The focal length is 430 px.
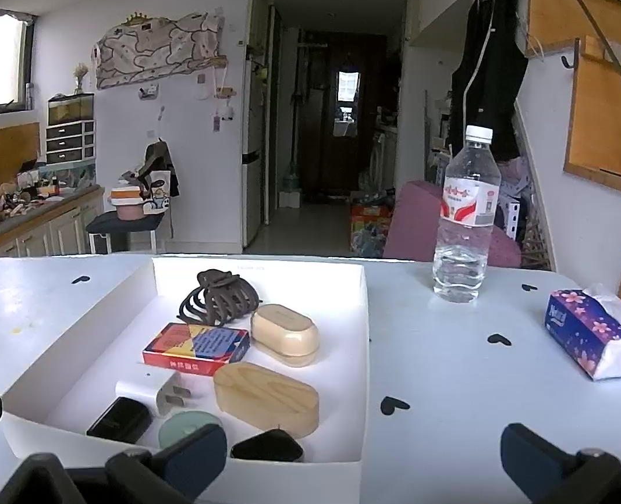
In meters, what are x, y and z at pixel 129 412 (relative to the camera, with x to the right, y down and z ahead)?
(-0.134, 0.109, 0.278)

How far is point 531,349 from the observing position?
0.403 m

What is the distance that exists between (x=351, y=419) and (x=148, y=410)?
0.504 feet

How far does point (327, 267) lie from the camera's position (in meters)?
0.492

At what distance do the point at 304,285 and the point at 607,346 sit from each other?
33.2 cm

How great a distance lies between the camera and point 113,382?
1.132ft

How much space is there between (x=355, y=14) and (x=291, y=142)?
1444 millimetres

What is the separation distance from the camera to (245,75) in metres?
2.599

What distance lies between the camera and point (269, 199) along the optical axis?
12.346 feet

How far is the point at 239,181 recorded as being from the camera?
2.785 metres

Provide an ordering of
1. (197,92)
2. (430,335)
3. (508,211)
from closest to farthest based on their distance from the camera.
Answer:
1. (430,335)
2. (508,211)
3. (197,92)

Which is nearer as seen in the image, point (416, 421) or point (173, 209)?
point (416, 421)

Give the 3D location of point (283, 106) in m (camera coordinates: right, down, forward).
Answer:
(-0.279, -1.388, 3.972)

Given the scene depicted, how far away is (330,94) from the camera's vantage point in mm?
4211

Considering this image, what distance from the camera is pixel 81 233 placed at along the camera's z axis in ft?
8.366

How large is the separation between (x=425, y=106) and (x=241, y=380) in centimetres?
250.4

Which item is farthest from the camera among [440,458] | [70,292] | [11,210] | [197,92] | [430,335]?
[197,92]

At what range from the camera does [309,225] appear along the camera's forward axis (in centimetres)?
360.2

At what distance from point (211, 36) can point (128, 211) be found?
1244 mm

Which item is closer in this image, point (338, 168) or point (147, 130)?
point (147, 130)

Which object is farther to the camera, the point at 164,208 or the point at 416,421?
the point at 164,208

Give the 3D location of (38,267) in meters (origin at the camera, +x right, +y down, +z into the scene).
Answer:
(-0.470, 0.006, 0.642)

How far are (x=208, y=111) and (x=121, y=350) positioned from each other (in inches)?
99.03
